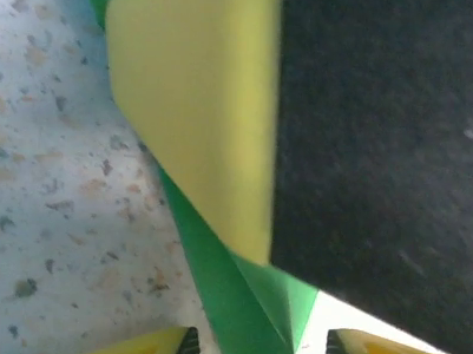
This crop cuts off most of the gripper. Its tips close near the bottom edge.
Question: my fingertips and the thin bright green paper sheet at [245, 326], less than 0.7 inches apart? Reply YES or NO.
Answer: YES

